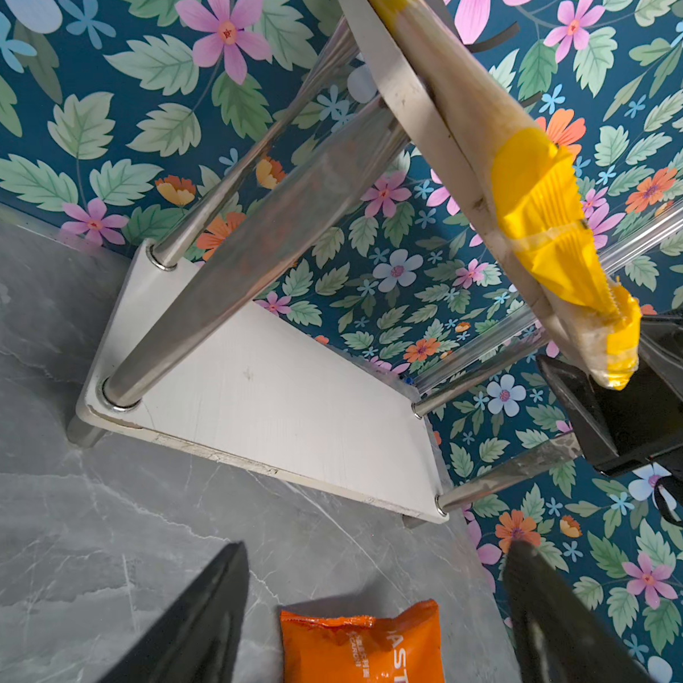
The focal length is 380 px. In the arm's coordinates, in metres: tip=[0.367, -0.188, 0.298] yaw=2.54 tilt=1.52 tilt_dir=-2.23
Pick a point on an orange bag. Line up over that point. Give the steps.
Orange bag: pixel (352, 648)
Spot straight below the gripper: below the picture
Error right in the picture ≈ 0.225 m
Error up in the picture ≈ 0.112 m
Picture right, in the arm's axes = (cos(yaw), sin(yaw)) = (cos(2.54), sin(2.54)) = (-0.824, 0.566)
Picture up, in the arm's axes = (-sin(yaw), cos(yaw)) = (-0.566, -0.824)
Move = error right * picture right + error up * picture up = 0.225 * (-0.824, 0.566) + 0.112 * (-0.566, -0.824) = (-0.249, 0.035) m
New position = tip + move = (0.367, -0.188) + (-0.249, 0.035) = (0.118, -0.153) m
Length of the move = sqrt((-0.249)^2 + 0.035^2) = 0.251 m
Already lined up (within 0.02 m)? 0.251 >= 0.02, so no
